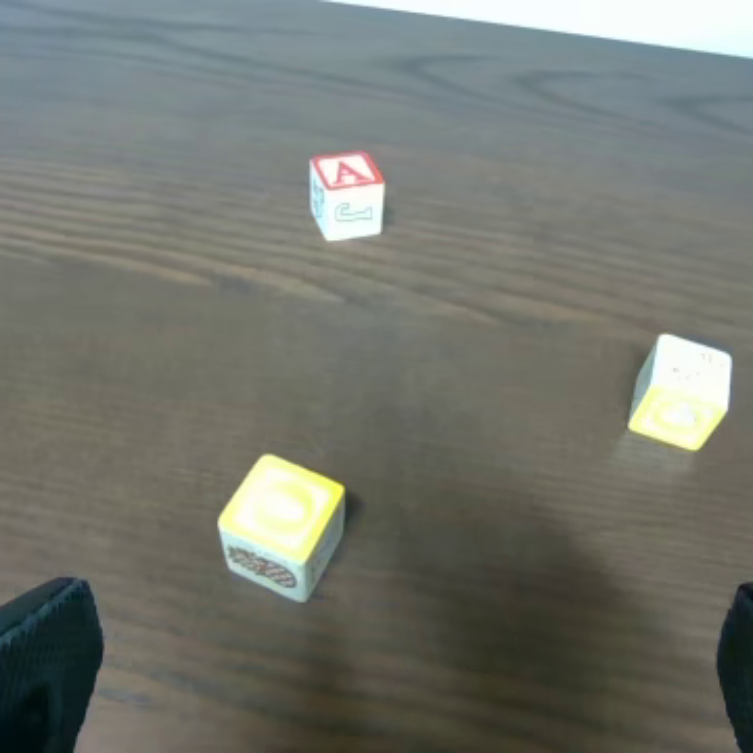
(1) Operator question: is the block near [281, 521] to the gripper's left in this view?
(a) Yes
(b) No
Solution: a
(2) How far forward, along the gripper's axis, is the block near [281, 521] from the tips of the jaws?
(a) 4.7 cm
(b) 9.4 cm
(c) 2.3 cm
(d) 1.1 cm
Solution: b
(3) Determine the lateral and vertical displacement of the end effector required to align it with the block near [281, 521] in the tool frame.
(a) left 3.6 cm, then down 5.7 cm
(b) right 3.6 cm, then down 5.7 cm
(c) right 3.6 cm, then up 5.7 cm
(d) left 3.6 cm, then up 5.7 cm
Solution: a
